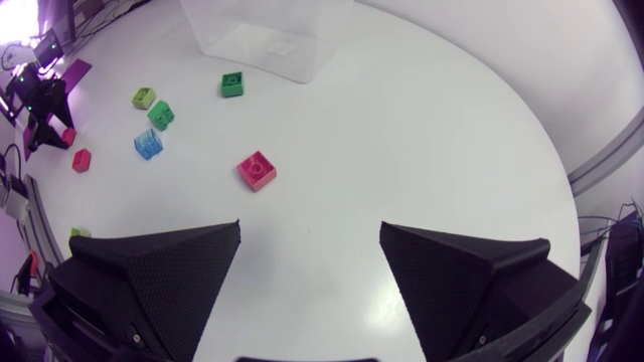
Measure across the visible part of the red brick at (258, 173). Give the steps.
Real size ≈ 3.7 cm
Endpoints: (246, 157), (266, 183)
Size in pixels = √((266 − 246)² + (183 − 157)²) = 33 px
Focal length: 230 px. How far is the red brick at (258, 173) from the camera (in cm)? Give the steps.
Distance from the camera = focal length × real size ÷ size in pixels = 230 × 3.7 ÷ 33 = 25.8 cm
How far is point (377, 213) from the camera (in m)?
0.254
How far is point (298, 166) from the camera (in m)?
0.274
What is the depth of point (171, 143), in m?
0.275
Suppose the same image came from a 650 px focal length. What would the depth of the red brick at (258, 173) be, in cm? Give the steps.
Distance from the camera = focal length × real size ÷ size in pixels = 650 × 3.7 ÷ 33 = 72.9 cm
